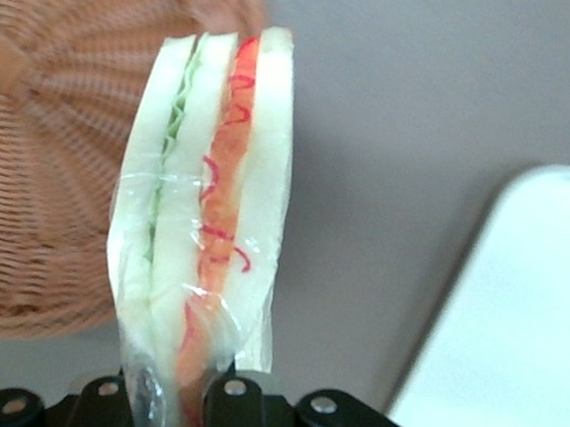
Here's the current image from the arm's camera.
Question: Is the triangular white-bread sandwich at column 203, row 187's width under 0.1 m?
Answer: Yes

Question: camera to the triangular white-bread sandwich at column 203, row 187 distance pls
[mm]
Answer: 153

